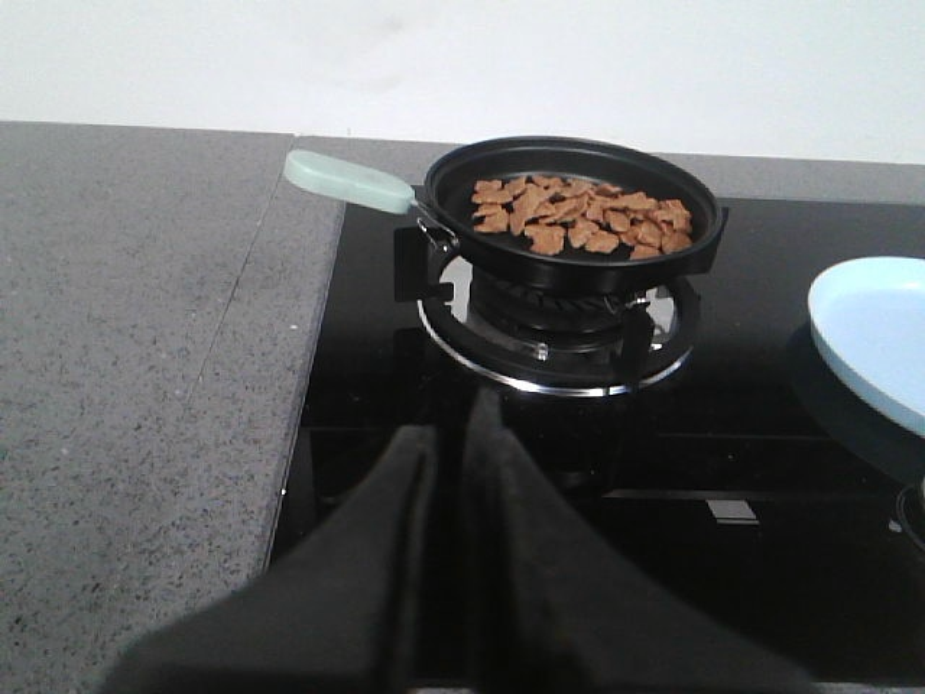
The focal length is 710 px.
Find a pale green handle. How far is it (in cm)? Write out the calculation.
Pixel: (323, 174)
Edges: (284, 164), (414, 200)
Apparent size = √((414 − 284)² + (200 − 164)²) = 135 px
Real size ≈ 6.5 cm
Distance from the camera = focal length × real size / apparent size = 710 × 6.5 / 135 = 34.2 cm
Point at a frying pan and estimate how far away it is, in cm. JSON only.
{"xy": [573, 273], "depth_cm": 34.5}
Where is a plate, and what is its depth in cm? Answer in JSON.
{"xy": [865, 300], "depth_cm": 47.6}
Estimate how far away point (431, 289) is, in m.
0.433
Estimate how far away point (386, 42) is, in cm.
62.5
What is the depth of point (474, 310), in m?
0.433
